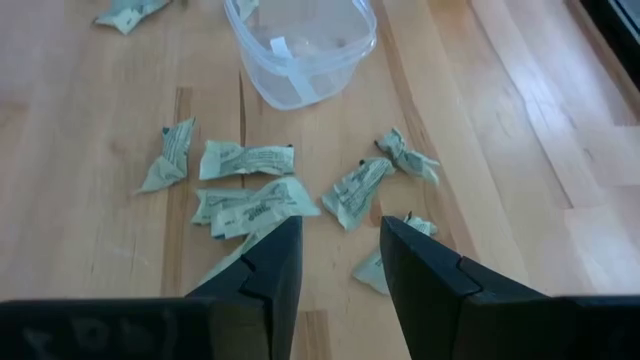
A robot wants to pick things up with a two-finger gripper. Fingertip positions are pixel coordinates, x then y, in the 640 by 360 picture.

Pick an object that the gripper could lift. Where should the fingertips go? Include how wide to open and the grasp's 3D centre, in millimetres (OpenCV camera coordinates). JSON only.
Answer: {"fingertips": [[146, 154], [205, 163]], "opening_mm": 36, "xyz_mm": [-86, -12, 199]}

